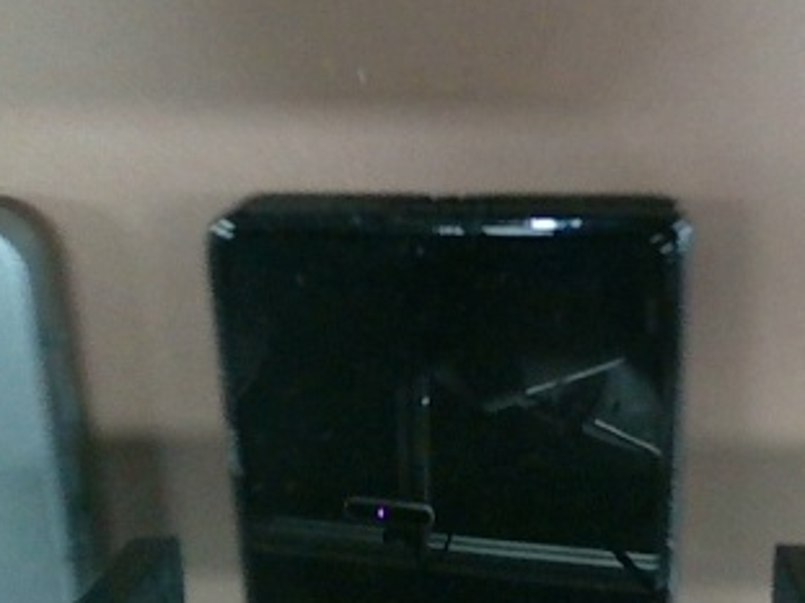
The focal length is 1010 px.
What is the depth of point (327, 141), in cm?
14.8
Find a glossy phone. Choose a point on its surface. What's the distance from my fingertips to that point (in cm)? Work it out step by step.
Where the fingertips would meet: at (489, 568), depth ≈ 16.4 cm
Glossy phone: at (456, 474), depth ≈ 15.1 cm
Forward = object depth − fingertip depth = 15.1 − 16.4 = -1.3 cm
Right of the fingertips ≈ -0.4 cm
Down from the fingertips ≈ -1.9 cm
Distance = √(forward² + right² + down²) = √((-1.3)² + (-0.4)² + (-1.9)²) = 2.3 cm
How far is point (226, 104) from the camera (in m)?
0.146
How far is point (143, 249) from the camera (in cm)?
15.3
